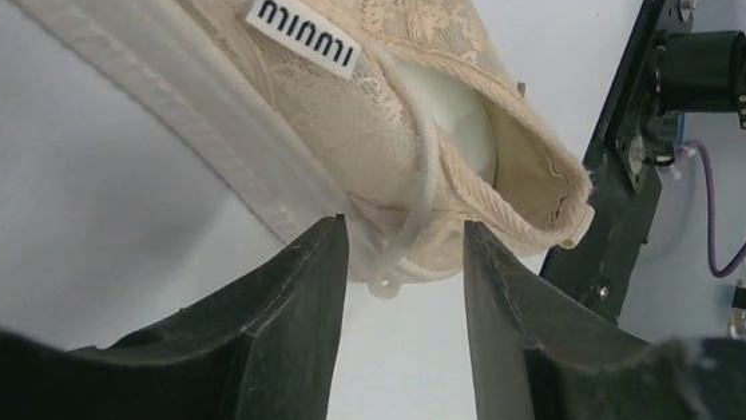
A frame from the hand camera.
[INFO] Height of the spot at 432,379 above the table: 0.0 cm
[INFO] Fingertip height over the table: 6.5 cm
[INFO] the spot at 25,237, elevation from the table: 0.0 cm
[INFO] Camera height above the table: 16.2 cm
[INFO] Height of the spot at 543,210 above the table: 7.4 cm
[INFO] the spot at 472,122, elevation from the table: 5.5 cm
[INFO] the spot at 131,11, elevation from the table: 3.0 cm
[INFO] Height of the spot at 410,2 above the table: 5.7 cm
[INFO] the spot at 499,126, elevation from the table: 6.0 cm
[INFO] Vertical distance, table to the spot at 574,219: 8.5 cm
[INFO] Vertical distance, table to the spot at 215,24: 4.5 cm
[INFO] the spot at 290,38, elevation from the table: 6.2 cm
